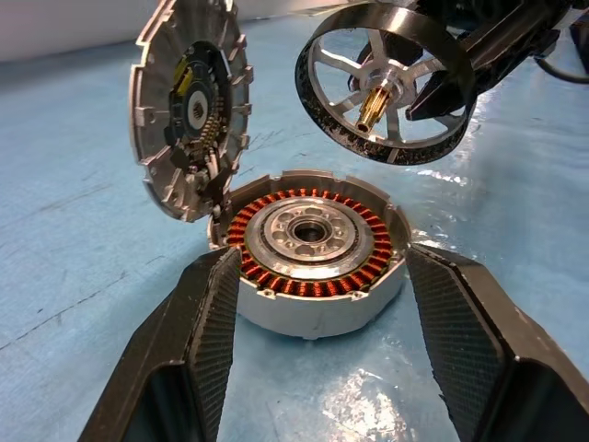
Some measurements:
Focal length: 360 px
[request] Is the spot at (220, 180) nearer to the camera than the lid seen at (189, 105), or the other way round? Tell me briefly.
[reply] Closer: the lid seen at (189, 105)
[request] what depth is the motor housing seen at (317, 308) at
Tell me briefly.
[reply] Estimated at 5.2 inches.
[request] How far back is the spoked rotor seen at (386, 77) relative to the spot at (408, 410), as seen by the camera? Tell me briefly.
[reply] 0.9 inches behind.
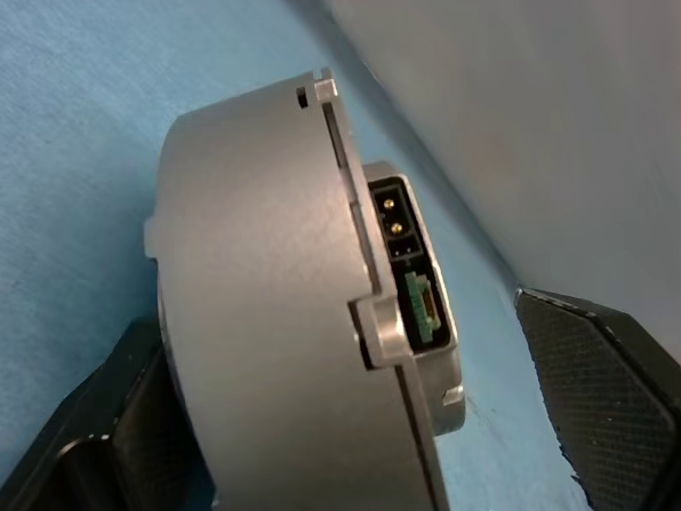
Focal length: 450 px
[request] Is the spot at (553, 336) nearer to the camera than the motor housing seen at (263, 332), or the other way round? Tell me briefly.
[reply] Closer: the motor housing seen at (263, 332)
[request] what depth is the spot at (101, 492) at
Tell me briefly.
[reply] Estimated at 2.4 inches.
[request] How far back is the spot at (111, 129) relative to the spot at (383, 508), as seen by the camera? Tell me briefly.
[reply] 2.0 inches behind.
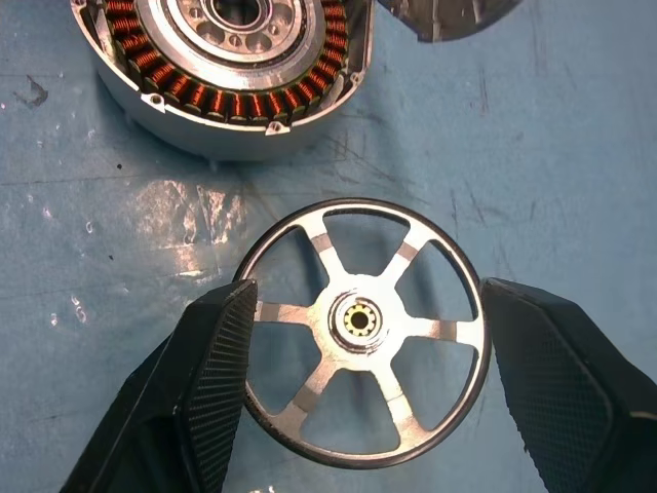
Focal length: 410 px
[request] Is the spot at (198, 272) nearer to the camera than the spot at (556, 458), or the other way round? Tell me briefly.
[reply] Closer: the spot at (556, 458)
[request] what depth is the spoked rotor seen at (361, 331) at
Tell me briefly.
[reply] Estimated at 5.2 inches.
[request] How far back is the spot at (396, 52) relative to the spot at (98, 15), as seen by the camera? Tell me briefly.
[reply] 2.7 inches behind.
